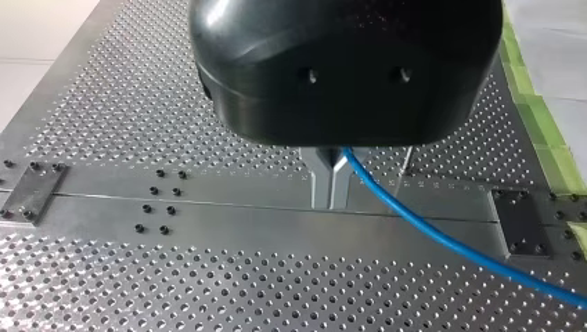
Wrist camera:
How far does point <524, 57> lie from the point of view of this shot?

Roughly 77.5 centimetres from the viewpoint.

